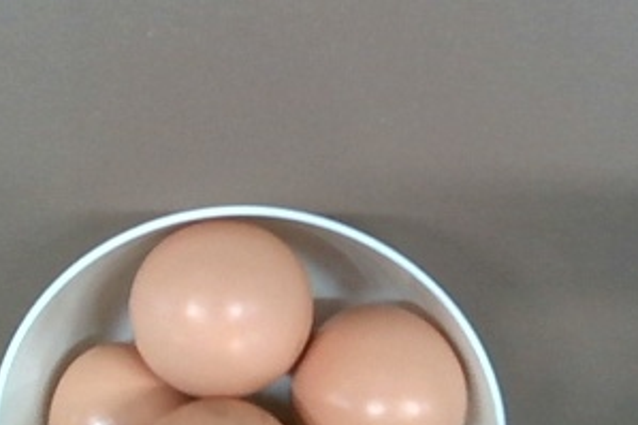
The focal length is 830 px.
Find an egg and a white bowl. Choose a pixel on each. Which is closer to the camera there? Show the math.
Egg: pixel (220, 300), depth ≈ 17.4 cm
White bowl: pixel (355, 268), depth ≈ 20.1 cm
Comparison: 17.4 < 20.1
Closer: egg
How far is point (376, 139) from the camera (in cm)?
21.9
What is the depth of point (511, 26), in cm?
21.3
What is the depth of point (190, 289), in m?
0.175
